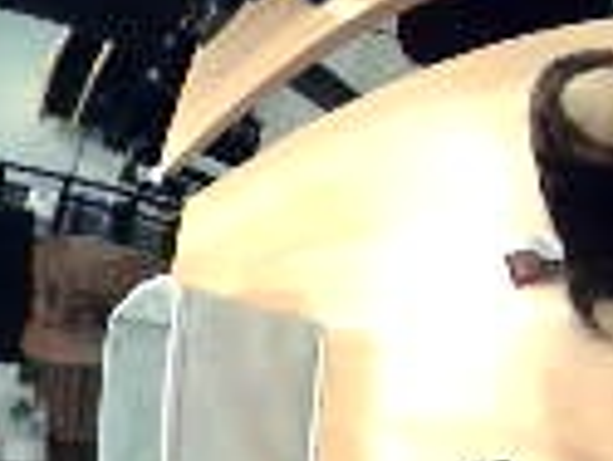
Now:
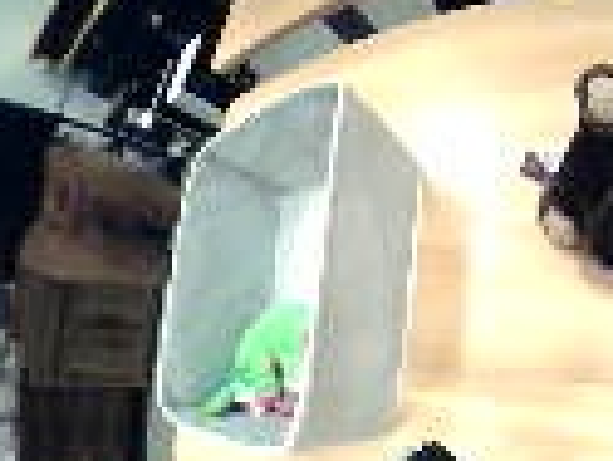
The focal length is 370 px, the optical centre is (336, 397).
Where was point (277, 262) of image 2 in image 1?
hidden
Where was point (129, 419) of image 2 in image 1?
out of view
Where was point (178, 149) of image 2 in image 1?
hidden
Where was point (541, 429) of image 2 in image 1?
out of view
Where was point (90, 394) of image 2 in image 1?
hidden
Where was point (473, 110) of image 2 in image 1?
[380, 246]
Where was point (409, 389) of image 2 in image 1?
out of view
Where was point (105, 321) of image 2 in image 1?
hidden
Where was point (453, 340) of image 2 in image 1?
out of view
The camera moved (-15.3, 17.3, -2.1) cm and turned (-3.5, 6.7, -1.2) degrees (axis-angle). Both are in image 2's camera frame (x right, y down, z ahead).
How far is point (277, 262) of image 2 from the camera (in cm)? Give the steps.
Match in image 1: hidden, so can't triangulate
Depth by eye ≈ 51.8 cm
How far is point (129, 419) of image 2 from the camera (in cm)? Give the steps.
Match in image 1: out of view, so can't triangulate
Depth by eye ≈ 230.9 cm
